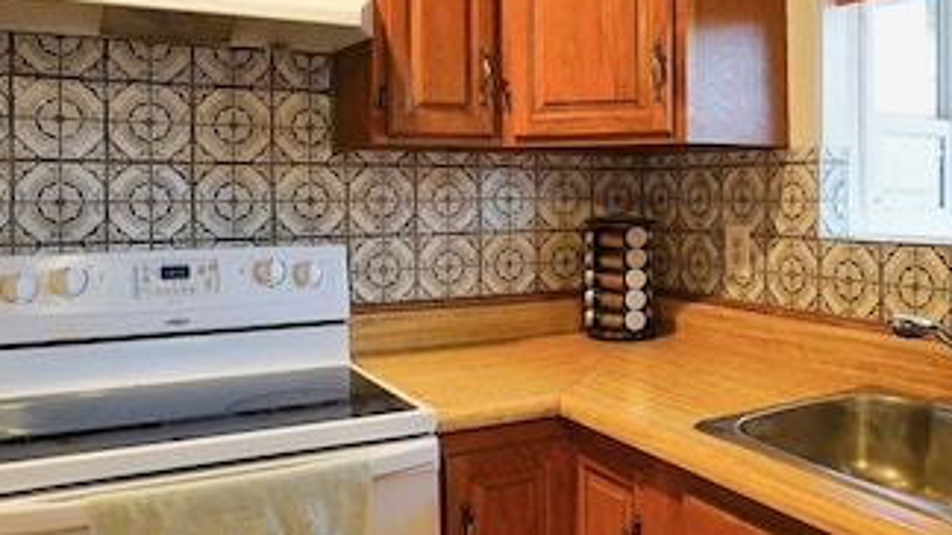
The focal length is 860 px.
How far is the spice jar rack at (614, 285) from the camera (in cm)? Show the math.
Edge pixels: (615, 215), (619, 340)
Actual size: about 32.1 cm
Size in the image = sqrt((619 - 615)^2 + (340 - 215)^2) = 125 px
Depth = focal length * actual size / size in the image = 860 * 32.1 / 125 = 220.8 cm
